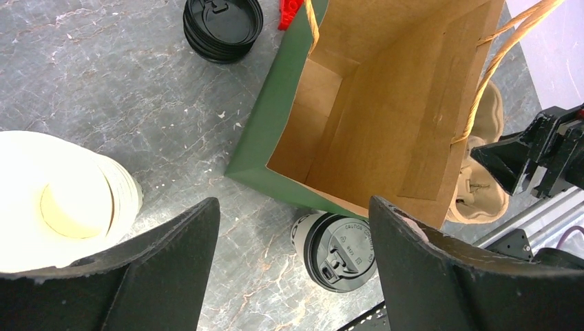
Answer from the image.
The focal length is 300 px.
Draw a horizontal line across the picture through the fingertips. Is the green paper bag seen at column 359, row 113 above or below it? In the picture, the green paper bag seen at column 359, row 113 is above the fingertips.
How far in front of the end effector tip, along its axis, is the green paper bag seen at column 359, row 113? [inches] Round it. 7 in or so.
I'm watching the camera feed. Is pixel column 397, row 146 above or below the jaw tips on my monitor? Pixel column 397, row 146 appears above the jaw tips in the image.
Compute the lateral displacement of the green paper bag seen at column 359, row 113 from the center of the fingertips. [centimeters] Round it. It's 8 cm to the right.
